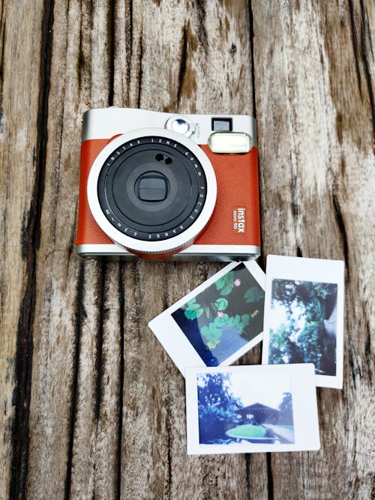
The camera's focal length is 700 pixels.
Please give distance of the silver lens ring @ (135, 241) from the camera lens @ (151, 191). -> 32 mm
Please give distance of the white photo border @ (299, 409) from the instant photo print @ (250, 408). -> 31 mm
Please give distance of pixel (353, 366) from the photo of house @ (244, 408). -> 78 mm
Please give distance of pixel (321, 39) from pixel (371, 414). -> 264 mm
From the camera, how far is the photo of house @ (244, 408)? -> 455 mm
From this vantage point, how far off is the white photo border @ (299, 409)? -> 455 mm
